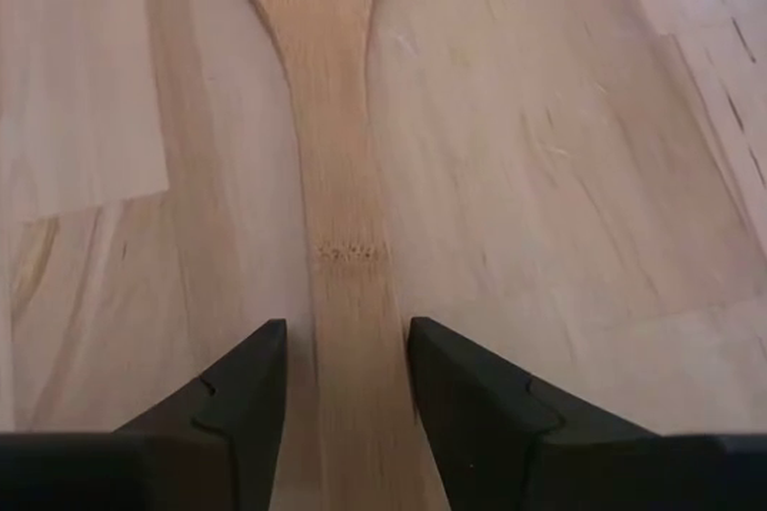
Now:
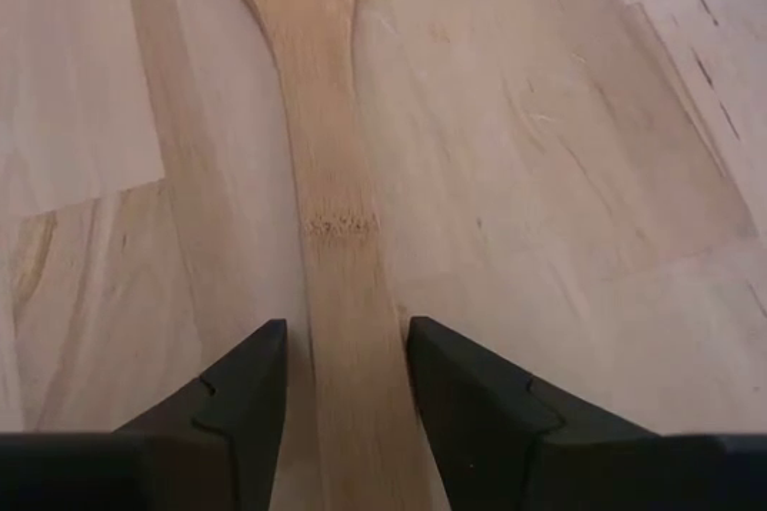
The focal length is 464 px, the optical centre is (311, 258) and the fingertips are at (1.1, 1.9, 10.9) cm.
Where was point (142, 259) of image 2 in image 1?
[140, 271]
